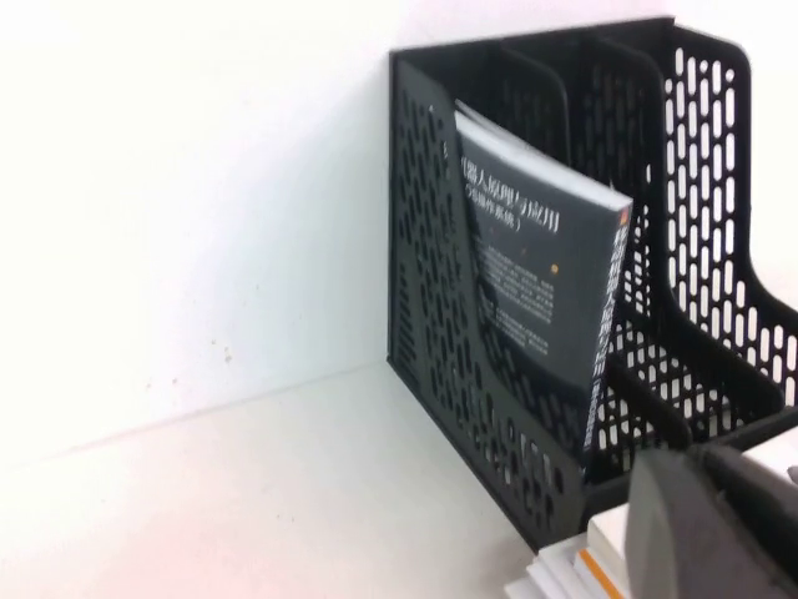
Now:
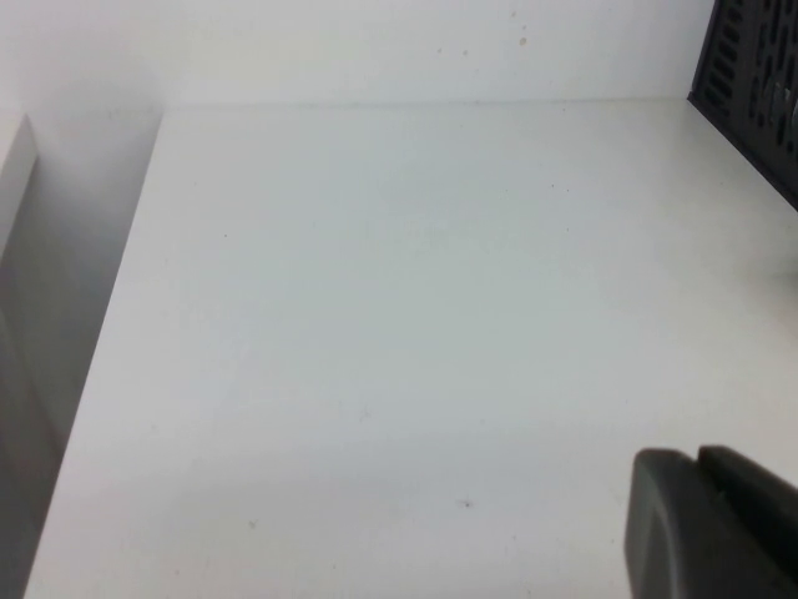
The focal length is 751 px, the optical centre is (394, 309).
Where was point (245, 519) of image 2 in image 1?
out of view
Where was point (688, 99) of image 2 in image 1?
[387, 361]
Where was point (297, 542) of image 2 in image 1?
out of view
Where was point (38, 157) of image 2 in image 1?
out of view
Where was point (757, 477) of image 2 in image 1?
on the gripper
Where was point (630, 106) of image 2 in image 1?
[339, 383]
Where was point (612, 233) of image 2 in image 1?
[336, 565]
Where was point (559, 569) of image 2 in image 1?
out of view
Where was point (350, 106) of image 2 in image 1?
[70, 454]
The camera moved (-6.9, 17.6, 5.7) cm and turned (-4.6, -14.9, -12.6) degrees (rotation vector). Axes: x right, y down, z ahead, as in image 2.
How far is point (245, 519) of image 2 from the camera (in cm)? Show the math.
Match in image 1: out of view, so can't triangulate
Depth by eye ≈ 28.7 cm
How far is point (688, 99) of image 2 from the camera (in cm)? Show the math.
Match in image 1: (387, 361)
Lens distortion: small
With the camera's turn undone = (387, 361) rotated by (4.6, 14.9, 12.6) degrees = (580, 321)
Parallax in y = 321 - 99 = 222 px
Pixels from centre = 321 - 309 = 12 px
Depth = (focal length * move down - pixels from centre * move ahead) / parallax = (751 * 17.6 - 12 * 5.7) / 222 = (13217.6 - 68.4) / 222 = 13149.2 / 222 = 59.2 cm
